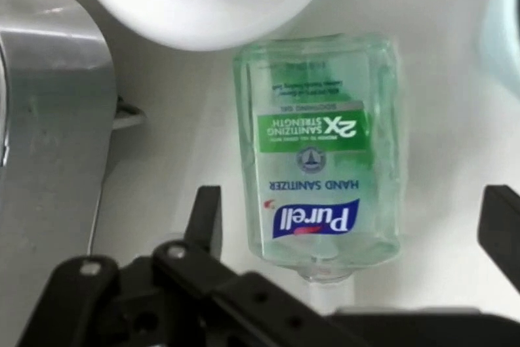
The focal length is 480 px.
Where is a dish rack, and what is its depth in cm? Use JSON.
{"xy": [20, 180], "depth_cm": 16.3}
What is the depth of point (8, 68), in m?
0.147
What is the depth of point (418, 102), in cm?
23.1
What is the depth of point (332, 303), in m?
0.229
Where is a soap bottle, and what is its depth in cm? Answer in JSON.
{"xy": [318, 84], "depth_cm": 20.2}
